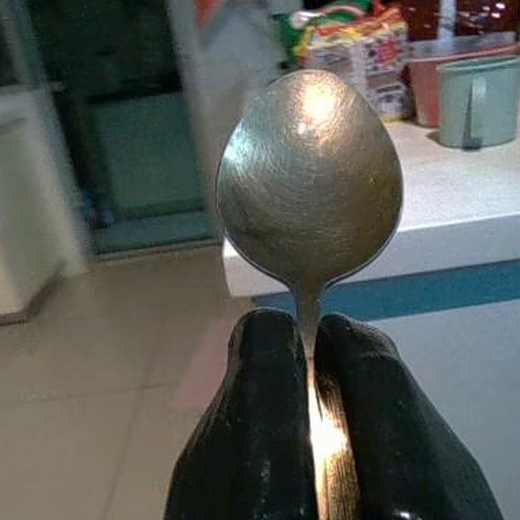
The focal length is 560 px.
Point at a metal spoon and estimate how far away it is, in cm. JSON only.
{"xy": [309, 177], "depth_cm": 11.9}
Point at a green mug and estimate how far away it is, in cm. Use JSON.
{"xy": [480, 88], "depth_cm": 53.4}
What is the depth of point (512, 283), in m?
0.40
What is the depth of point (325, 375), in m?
0.09
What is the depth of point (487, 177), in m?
0.46
